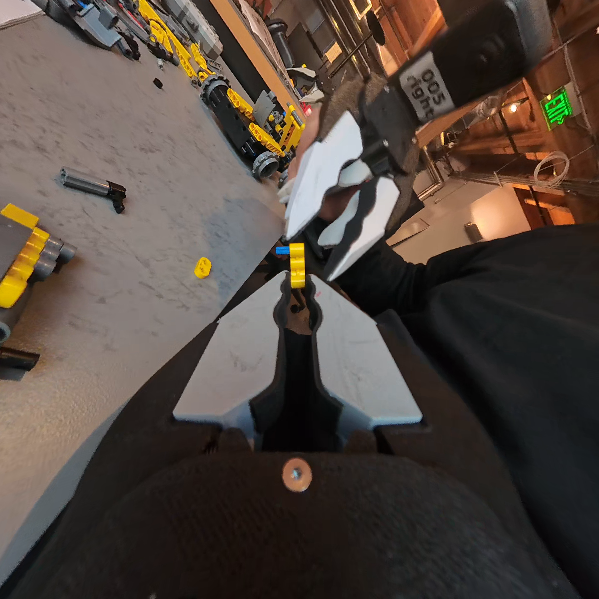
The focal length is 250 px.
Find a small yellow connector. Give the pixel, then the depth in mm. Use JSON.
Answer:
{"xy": [297, 265], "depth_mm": 142}

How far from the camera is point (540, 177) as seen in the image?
12.160ft

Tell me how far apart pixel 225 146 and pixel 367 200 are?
8.32 inches

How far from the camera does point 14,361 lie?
6.6 cm

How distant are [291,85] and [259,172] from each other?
1.973ft

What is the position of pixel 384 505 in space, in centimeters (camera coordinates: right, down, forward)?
(1.6, 3.7, 4.6)

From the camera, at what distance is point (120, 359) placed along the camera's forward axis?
9.3 centimetres

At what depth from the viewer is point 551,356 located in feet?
0.52

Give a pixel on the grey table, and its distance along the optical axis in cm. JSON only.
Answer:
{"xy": [136, 136], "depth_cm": 17.1}

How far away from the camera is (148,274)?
4.78 inches

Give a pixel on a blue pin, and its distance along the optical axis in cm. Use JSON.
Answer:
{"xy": [282, 250], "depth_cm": 14.2}

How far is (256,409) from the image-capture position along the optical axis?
0.07 meters

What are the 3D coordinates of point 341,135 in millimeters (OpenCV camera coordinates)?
(27, -106, 163)

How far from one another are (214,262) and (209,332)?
89 mm

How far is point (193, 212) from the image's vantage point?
6.99 inches

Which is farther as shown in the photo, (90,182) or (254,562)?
(90,182)

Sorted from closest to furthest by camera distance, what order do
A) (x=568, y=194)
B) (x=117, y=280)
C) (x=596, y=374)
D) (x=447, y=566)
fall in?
(x=447, y=566), (x=117, y=280), (x=596, y=374), (x=568, y=194)

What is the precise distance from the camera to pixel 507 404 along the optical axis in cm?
14.8

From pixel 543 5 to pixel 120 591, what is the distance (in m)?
0.26

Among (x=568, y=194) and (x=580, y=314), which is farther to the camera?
(x=568, y=194)
